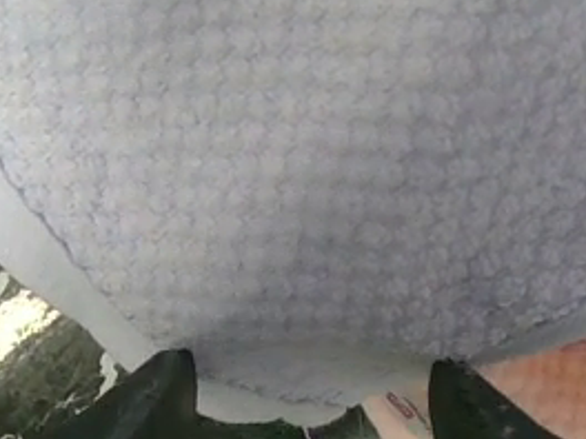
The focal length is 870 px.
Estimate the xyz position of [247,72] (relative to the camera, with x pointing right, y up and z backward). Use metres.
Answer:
(-0.006, 0.021, -0.125)

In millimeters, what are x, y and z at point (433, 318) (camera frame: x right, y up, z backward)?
(22, -15, -134)

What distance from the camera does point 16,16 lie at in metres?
0.131

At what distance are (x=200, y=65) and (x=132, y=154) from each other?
1.8 cm

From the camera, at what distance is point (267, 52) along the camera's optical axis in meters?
0.124

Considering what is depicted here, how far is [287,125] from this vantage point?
126 mm

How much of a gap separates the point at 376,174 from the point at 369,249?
0.012 m

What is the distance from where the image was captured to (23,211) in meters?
0.139

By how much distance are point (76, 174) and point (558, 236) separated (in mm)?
73

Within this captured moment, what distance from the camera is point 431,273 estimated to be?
13.0 cm

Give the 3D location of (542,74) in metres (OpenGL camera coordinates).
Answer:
(0.034, 0.020, -0.118)

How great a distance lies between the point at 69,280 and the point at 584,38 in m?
0.087

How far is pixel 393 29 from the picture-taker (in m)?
0.119

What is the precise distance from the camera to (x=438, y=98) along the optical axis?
0.395 ft

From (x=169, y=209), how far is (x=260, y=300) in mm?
20

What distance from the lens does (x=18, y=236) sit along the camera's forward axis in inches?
5.54

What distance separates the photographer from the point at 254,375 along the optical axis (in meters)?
0.148

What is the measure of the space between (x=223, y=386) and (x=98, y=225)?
3.7 cm
